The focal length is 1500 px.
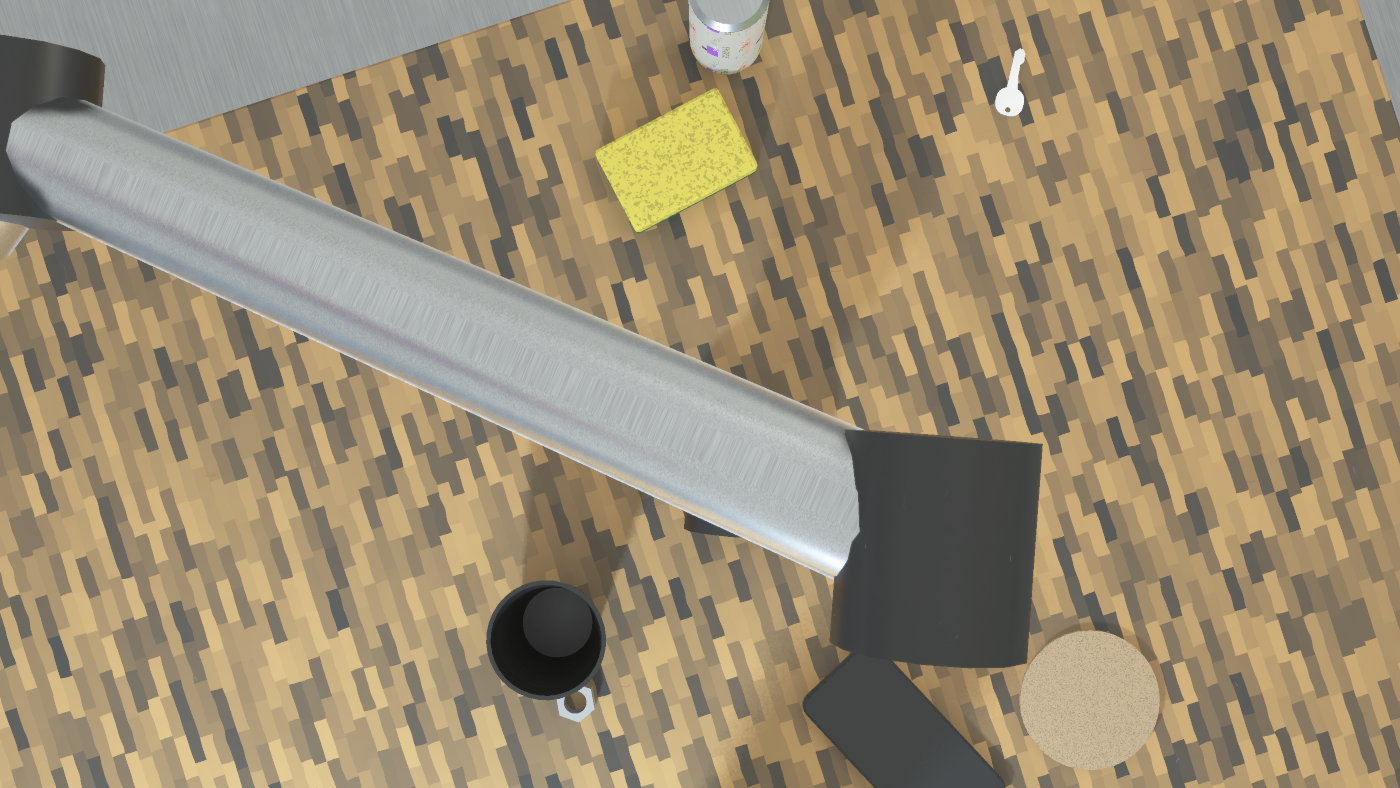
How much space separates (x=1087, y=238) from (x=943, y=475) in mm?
630

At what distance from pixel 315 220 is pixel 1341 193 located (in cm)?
79.3

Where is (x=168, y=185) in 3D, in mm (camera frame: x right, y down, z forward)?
(-227, -89, 642)

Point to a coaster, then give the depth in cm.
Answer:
[1089,699], 109.5 cm

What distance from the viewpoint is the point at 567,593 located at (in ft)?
3.595

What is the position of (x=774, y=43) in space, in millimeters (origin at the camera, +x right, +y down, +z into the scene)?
(55, -257, 1102)

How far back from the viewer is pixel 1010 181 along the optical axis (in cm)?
110.1

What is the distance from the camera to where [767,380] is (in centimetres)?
110.0

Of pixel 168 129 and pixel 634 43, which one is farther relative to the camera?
pixel 168 129

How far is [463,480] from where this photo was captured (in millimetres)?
1100

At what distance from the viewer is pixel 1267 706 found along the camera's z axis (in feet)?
3.606

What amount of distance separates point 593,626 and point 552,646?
37mm

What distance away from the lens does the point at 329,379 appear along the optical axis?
1.101m

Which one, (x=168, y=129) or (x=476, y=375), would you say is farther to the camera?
(x=168, y=129)

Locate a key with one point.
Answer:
[1011, 91]

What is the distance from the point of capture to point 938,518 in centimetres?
52.0

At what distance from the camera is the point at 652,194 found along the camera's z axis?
3.529 ft

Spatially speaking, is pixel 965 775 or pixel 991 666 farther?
pixel 965 775

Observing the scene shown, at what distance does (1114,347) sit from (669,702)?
417 mm
